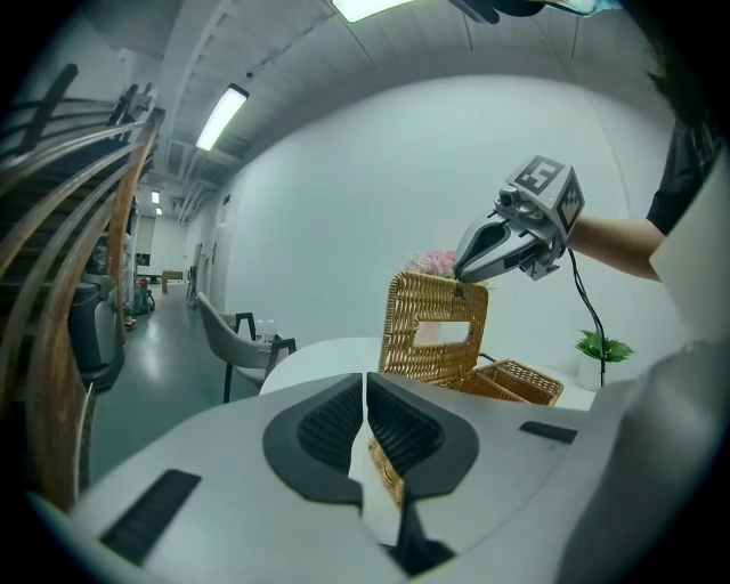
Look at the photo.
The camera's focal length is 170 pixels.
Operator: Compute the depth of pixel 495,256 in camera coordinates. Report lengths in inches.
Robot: I'd estimate 6.8 in.
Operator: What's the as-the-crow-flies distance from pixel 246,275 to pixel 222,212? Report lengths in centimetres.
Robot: 169.3 cm or so.
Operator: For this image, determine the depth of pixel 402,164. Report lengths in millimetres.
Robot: That's 715 mm.
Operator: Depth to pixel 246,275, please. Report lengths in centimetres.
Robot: Somewhere near 147.6 cm.
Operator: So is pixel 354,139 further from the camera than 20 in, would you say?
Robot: yes
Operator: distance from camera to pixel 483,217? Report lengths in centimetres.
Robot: Maybe 21.5 cm.
